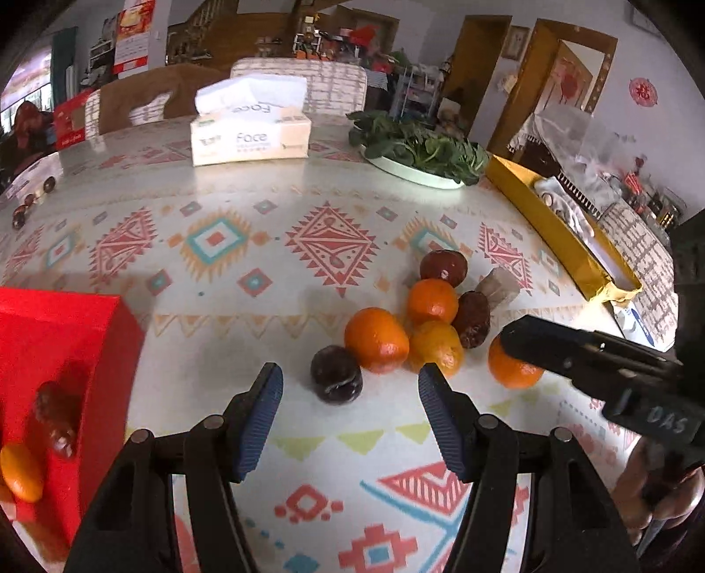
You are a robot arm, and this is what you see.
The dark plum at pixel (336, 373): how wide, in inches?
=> Roughly 0.9 inches.
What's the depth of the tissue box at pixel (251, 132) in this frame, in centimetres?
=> The camera is 24.2 centimetres from the tissue box at pixel (251, 132).
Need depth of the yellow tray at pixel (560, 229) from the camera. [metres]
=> Its depth is about 0.277 metres.
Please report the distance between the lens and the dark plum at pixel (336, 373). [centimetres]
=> 11.3 centimetres or so.
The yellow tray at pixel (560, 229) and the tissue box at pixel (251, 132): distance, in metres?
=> About 0.401 metres, straight-line.
